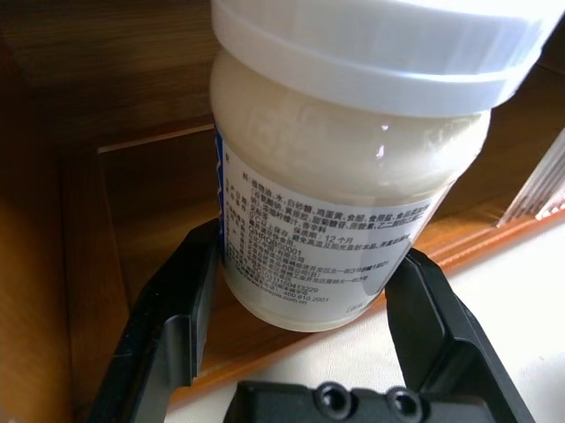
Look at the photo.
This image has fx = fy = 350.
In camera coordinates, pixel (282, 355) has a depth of 12.3 cm.
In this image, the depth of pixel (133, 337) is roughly 6.3 cm.
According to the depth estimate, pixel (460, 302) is 7.6 cm from the camera.
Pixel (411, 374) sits 8.1 cm from the camera.
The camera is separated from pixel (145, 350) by 6.2 cm.
